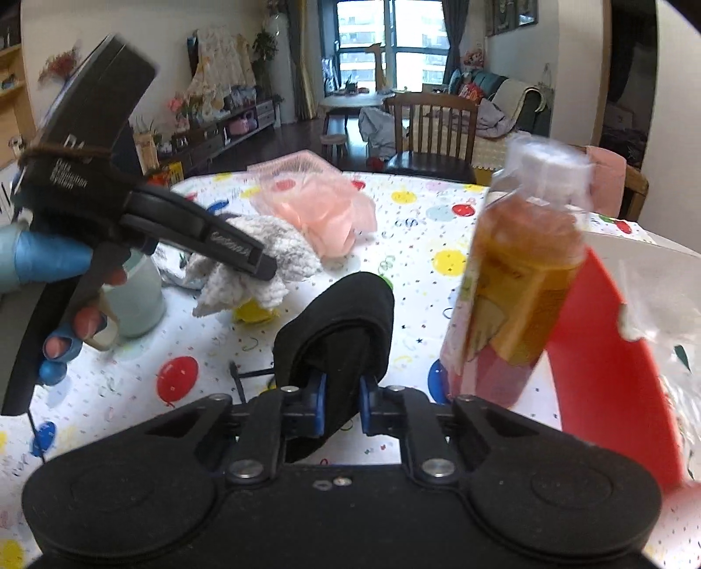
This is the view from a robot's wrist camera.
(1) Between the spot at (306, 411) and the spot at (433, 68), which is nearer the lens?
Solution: spot at (306, 411)
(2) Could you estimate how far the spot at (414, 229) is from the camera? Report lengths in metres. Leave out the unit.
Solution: 0.43
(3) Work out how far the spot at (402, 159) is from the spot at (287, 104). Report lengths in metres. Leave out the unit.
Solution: 3.40
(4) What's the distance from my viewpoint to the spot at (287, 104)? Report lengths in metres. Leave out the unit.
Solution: 4.03
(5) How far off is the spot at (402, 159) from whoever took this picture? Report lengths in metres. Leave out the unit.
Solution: 1.56
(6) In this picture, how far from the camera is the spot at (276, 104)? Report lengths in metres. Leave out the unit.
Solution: 3.86
